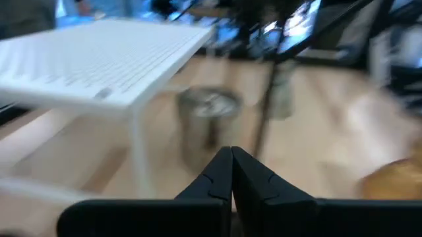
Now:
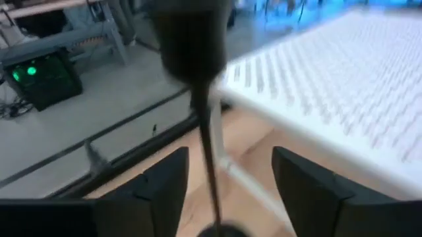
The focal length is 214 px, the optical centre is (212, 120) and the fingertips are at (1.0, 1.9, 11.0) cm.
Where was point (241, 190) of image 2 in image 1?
[14, 197]
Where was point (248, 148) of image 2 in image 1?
[26, 155]
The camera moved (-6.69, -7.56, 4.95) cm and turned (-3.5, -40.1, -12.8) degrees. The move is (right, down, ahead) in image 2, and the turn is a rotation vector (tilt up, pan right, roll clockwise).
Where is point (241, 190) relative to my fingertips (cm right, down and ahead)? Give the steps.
Match in image 1: (14, 197)
Lens distortion: small
Corrected for the turn = (14, 197) rotated by (3.5, 40.1, 12.8) degrees = (195, 145)
Parallax in x = 195 - 241 = -46 px
Pixels from centre = 195 - 212 = -17 px
Depth = (focal length × move right - pixels from centre × move ahead) / parallax = (214 × (-6.69) - (-17) × 4.95) / (-46) = (-1431.66 - (-84.15)) / (-46) = -1347.51 / (-46) = 29.3 cm
Right of the camera = (x - centre x) × depth / focal length = (241 - 212) × 29.3 / 214 = 4.0 cm
Down from the camera = (y - centre y) × depth / focal length = (190 - 120) × 29.3 / 214 = 9.6 cm
Offset = (right, down, depth) - fingertips = (4.0, 9.6, 29.3) - (1.0, 1.9, 11.0) = (3.0, 7.7, 18.3) cm
If I closed now, would that point be between the fingertips? no
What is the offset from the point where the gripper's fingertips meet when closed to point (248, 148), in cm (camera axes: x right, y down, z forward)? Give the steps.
Match in image 1: (26, 155)
Lens distortion: small
Corrected for the turn = (26, 155) rotated by (3.5, 40.1, 12.8) degrees = (207, 117)
Parallax in x = 207 - 248 = -41 px
Pixels from centre = 207 - 212 = -5 px
Depth = (focal length × move right - pixels from centre × move ahead) / parallax = (214 × (-6.69) - (-5) × 4.95) / (-41) = (-1431.66 - (-24.75)) / (-41) = -1406.91 / (-41) = 34.3 cm
Right of the camera = (x - centre x) × depth / focal length = (248 - 212) × 34.3 / 214 = 5.8 cm
Down from the camera = (y - centre y) × depth / focal length = (148 - 120) × 34.3 / 214 = 4.5 cm
Offset = (right, down, depth) - fingertips = (5.8, 4.5, 34.3) - (1.0, 1.9, 11.0) = (4.8, 2.6, 23.3) cm
If I closed now, would that point be between the fingertips? no
